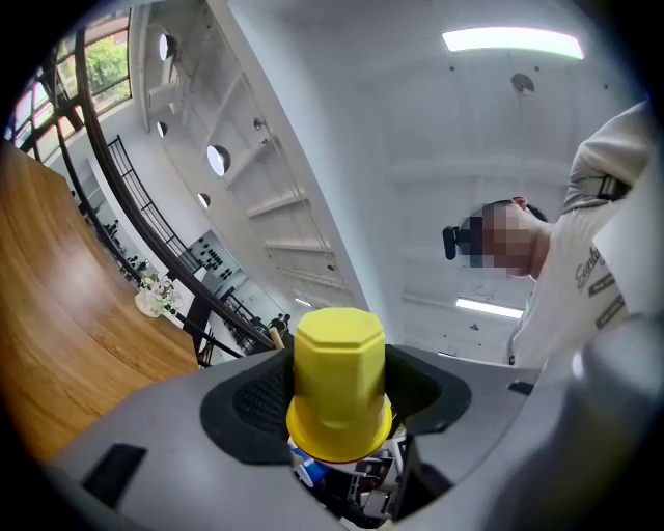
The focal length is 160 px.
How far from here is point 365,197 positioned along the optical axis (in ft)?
6.271

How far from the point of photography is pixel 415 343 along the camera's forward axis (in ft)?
16.879

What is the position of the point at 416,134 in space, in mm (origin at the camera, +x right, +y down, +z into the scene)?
(1145, -1847, 1613)

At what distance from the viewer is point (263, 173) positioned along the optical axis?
149.03 inches

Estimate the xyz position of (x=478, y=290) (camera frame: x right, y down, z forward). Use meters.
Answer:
(2.975, 0.482, 2.500)

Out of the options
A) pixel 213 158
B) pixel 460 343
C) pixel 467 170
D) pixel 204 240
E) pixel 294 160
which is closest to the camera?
pixel 294 160

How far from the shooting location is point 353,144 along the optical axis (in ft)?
5.228

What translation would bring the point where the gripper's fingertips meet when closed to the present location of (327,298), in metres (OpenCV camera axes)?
(-0.268, 1.211, 6.200)

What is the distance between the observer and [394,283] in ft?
10.399

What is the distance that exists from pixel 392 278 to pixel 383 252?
801 millimetres

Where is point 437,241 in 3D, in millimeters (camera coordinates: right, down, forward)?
(1889, -482, 2522)

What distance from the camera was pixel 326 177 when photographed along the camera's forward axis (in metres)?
1.325

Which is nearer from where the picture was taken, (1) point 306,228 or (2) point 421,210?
(2) point 421,210

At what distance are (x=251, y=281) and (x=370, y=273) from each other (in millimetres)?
6385

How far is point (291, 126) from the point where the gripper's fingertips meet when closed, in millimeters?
1477

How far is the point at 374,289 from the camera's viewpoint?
94.92 inches

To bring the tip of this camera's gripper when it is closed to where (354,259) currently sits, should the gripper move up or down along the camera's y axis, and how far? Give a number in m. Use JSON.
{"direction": "up", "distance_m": 0.145}

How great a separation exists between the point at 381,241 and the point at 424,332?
391.9 centimetres

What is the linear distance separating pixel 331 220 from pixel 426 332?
15.907ft

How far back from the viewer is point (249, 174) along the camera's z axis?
13.211 feet

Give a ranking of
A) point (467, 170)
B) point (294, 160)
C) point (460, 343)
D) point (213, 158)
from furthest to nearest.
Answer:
1. point (460, 343)
2. point (213, 158)
3. point (467, 170)
4. point (294, 160)

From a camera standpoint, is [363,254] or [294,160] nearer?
[294,160]

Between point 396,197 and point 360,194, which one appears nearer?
point 360,194

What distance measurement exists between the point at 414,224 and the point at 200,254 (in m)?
7.885

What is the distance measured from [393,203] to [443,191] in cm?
84.8

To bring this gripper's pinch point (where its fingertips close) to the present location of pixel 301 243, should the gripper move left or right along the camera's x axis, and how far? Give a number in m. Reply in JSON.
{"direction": "left", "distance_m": 1.048}

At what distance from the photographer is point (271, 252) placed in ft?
22.079
